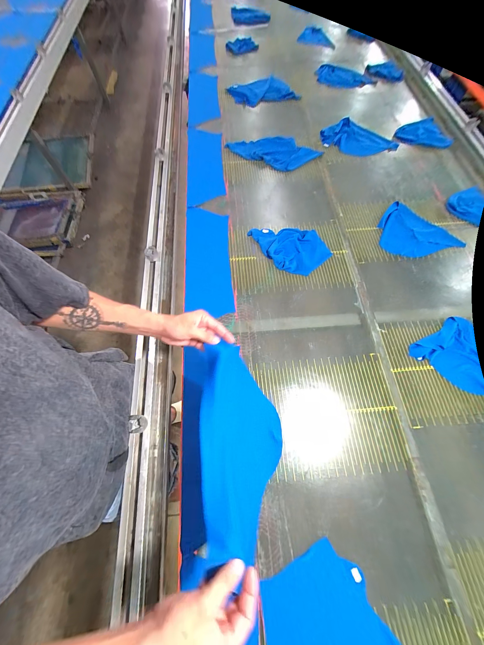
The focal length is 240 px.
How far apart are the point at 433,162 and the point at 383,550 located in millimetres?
1382

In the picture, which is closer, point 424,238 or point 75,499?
point 75,499

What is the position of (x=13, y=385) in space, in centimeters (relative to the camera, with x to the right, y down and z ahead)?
(-22.6, 6.2, 23.5)

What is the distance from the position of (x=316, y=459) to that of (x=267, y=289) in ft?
1.602

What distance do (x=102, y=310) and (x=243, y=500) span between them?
50.4cm

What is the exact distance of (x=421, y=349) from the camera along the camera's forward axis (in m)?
0.665

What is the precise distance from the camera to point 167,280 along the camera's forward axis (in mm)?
786

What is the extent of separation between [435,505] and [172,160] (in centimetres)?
142.2

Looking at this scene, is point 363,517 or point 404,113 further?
point 404,113

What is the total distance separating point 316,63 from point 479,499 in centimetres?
246.7

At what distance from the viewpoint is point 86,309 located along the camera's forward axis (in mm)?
432

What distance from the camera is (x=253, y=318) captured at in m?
0.733

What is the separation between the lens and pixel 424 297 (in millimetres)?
763

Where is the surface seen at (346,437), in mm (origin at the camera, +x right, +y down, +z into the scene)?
(259, 285, 589)

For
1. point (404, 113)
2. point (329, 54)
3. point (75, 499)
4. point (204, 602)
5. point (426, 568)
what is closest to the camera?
point (204, 602)

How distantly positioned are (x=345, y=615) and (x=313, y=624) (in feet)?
0.227

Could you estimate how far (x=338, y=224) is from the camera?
0.880m

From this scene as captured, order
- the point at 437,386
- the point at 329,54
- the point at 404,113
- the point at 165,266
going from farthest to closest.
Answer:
1. the point at 329,54
2. the point at 404,113
3. the point at 165,266
4. the point at 437,386

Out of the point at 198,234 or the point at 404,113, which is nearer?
the point at 198,234

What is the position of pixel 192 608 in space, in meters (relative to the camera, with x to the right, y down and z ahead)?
(-0.057, 0.334, 0.277)

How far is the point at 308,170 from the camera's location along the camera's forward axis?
1059 millimetres

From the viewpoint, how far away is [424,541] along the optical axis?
51.1 centimetres

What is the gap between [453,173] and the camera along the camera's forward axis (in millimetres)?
967
